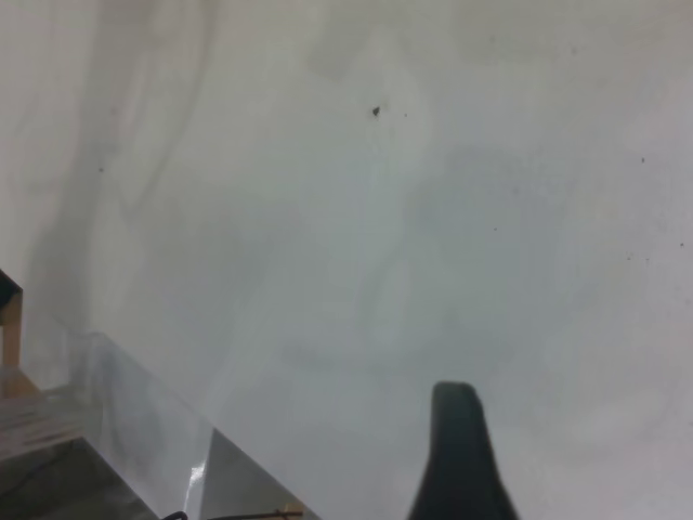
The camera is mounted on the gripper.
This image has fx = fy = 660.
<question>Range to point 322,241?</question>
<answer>14 inches</answer>
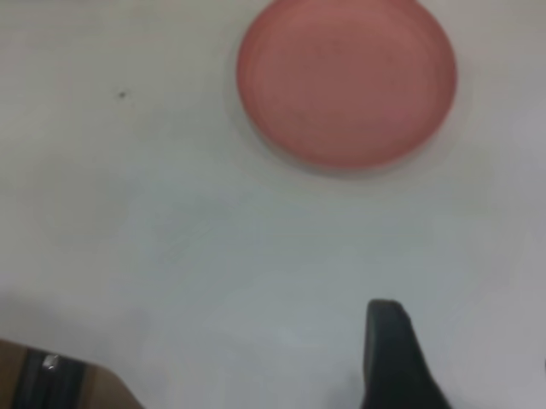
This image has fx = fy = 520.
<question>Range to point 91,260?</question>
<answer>18 inches</answer>
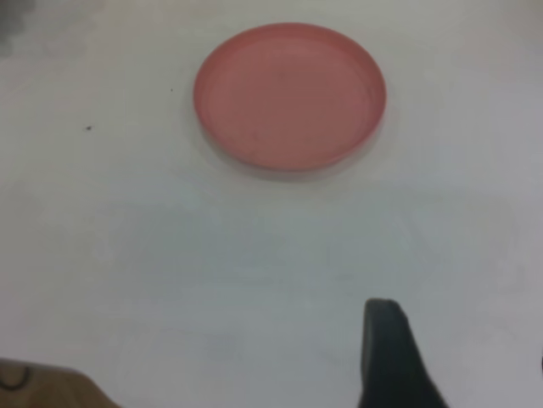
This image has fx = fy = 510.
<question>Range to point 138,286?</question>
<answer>18 inches</answer>
